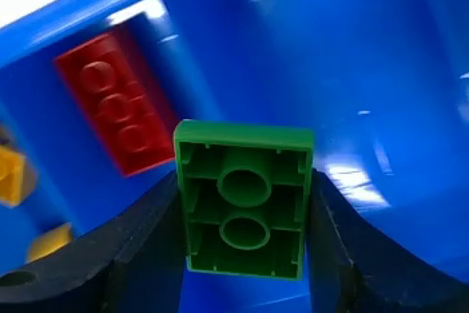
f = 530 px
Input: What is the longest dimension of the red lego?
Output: About 2.5 in
